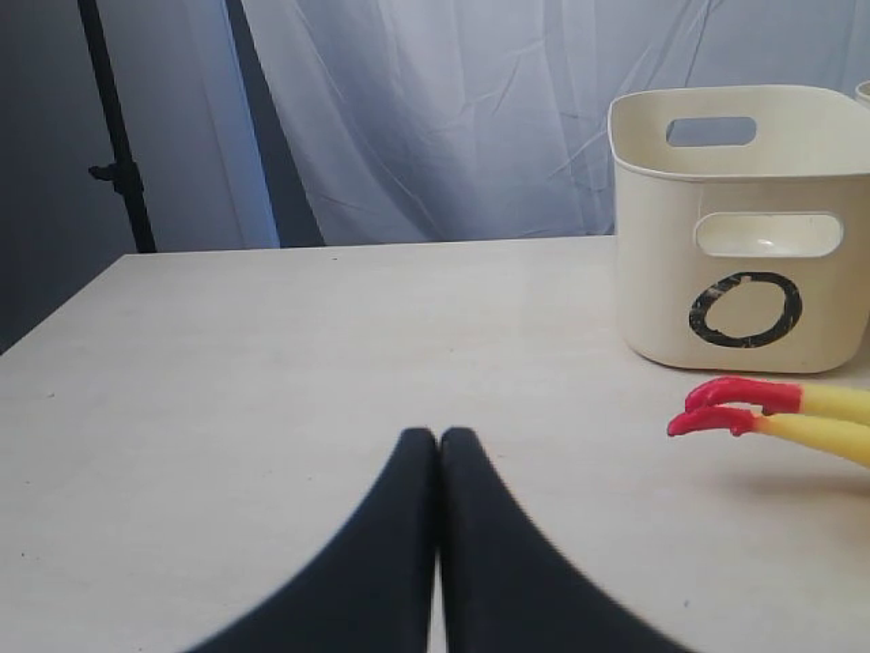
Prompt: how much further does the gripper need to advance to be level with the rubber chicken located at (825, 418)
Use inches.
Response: About 7.0 in

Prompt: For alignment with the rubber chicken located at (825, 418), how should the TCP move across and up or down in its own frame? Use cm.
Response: Right: 18.3 cm / down: 9.4 cm

